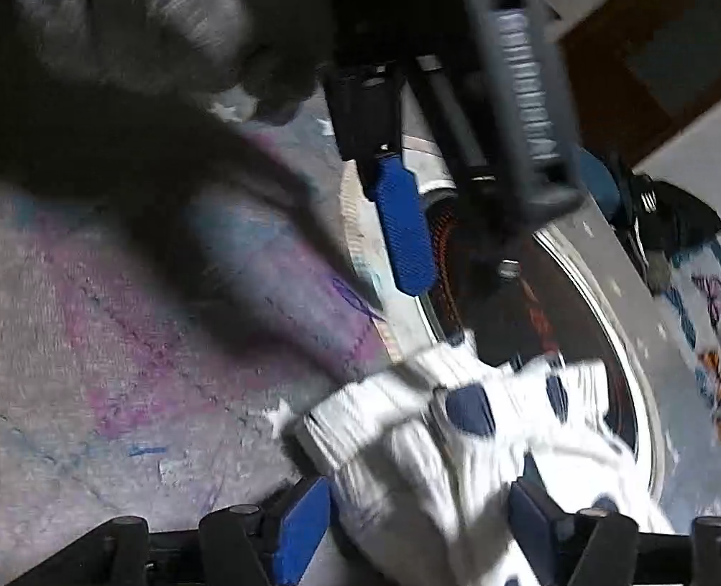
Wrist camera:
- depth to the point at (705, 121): 190 cm.
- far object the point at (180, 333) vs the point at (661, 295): The point at (661, 295).
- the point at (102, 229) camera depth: 15 cm.
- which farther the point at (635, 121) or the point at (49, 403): The point at (635, 121).
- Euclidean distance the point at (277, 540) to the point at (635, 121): 268 cm.
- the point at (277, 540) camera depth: 9 cm.
